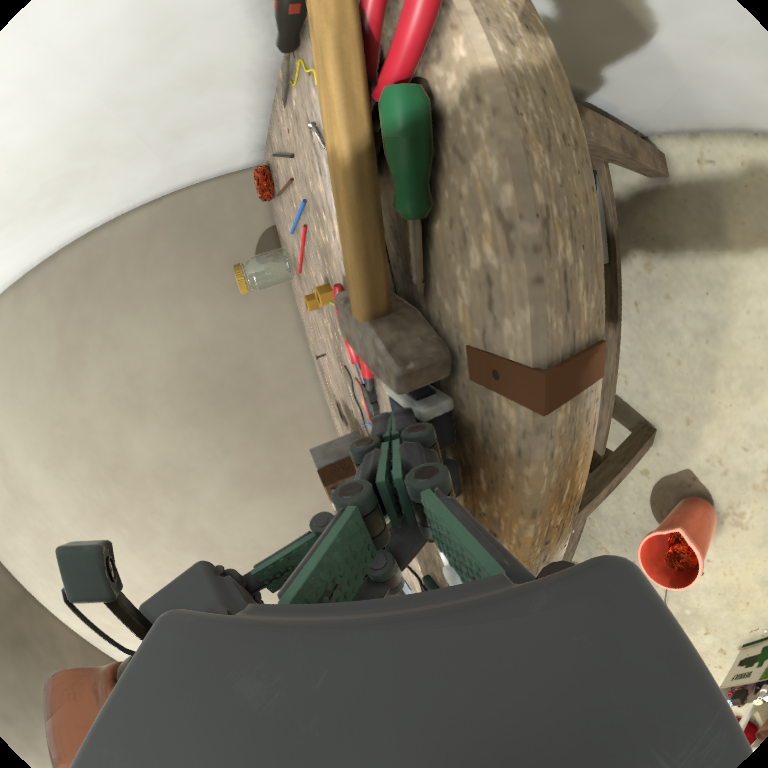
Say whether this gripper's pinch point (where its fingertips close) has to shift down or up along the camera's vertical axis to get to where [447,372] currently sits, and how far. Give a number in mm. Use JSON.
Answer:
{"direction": "up", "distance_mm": 37}

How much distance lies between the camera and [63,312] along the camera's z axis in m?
0.44

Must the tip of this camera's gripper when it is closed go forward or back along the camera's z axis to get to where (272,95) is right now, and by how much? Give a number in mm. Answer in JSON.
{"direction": "forward", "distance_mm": 117}

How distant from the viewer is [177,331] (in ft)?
1.94

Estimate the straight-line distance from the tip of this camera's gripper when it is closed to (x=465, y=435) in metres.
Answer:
0.04

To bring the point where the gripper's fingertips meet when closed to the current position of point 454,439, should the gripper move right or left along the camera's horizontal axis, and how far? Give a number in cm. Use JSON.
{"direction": "right", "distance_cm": 3.6}

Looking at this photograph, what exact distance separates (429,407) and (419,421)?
0.01 m

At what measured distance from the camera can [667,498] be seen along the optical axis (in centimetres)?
76.1

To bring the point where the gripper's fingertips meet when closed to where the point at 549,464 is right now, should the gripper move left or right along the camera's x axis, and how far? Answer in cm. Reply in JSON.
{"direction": "right", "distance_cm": 6.8}

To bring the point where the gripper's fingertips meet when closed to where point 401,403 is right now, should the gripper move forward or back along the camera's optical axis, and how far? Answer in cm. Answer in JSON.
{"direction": "forward", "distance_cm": 2.3}

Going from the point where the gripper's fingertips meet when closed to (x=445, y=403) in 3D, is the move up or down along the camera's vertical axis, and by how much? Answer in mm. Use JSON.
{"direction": "up", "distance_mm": 21}

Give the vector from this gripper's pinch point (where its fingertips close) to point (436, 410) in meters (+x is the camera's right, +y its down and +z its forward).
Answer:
(0.022, -0.017, 0.003)

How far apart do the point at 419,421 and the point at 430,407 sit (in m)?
0.01

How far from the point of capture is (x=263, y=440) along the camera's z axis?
2.463 feet

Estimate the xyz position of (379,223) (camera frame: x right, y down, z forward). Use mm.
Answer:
(-2, -76, 136)

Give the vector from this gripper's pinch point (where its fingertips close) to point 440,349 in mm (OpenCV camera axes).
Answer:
(21, -49, -12)

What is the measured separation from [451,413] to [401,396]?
0.03 meters

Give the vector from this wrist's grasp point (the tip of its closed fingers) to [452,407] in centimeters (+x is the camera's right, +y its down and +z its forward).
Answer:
(3.2, -1.8, 0.7)

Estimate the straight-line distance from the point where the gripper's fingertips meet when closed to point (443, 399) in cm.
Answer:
3.5

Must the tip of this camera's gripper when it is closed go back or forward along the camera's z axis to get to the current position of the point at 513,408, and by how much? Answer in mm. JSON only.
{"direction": "back", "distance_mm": 41}
